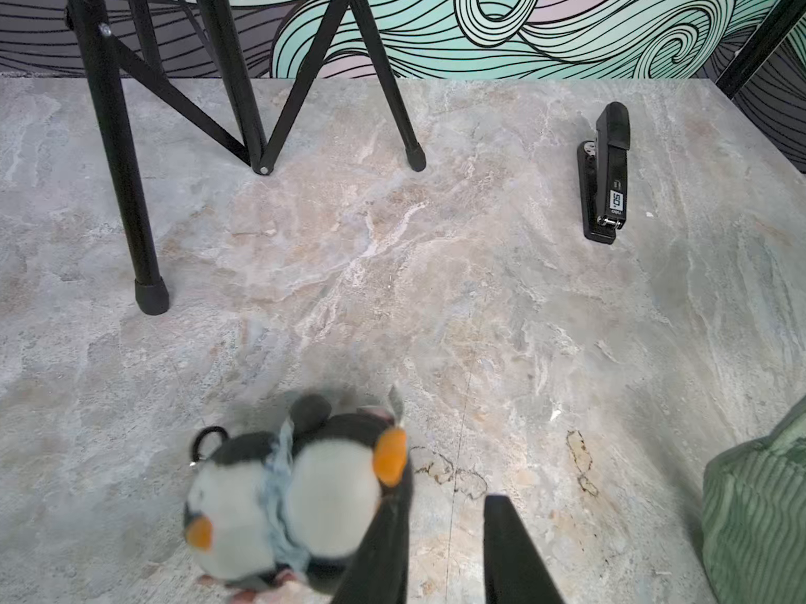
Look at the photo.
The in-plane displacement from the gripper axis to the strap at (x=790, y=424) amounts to 18.3 centimeters to the right and 4.4 centimeters down.
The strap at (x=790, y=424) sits 20.4 centimeters from the gripper's fingertips.
